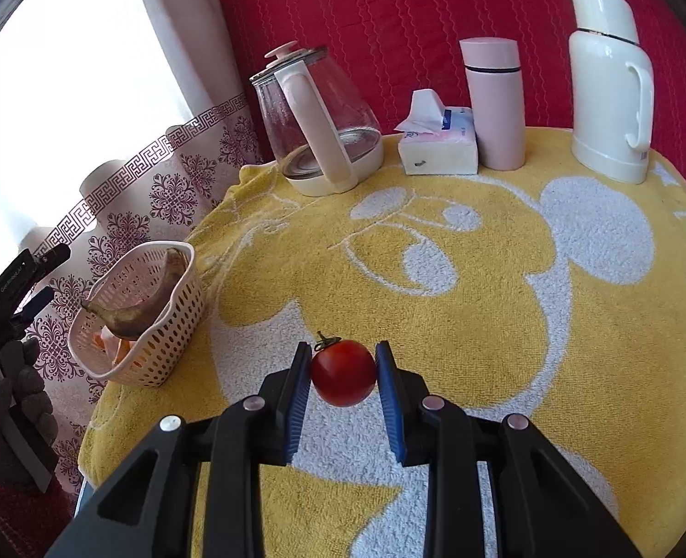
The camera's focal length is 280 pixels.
Q1. Which lies at the greater depth: the spot at pixel (x=522, y=421) or the browned banana at (x=129, y=316)?
A1. browned banana at (x=129, y=316)

Q2. Estimate the camera's range to the yellow towel at (x=483, y=296). Measure in centimetres. Roughly is fine. Digits only.
A2. 18

Q3. In this picture, how far from the camera is the red tomato at (x=343, y=374), in centimetres? Roughly is fine. Digits only.
A3. 11

Q4. distance from camera to the white perforated basket at (x=170, y=337), in centimetres? Roughly is fine. Digits only.
A4. 21

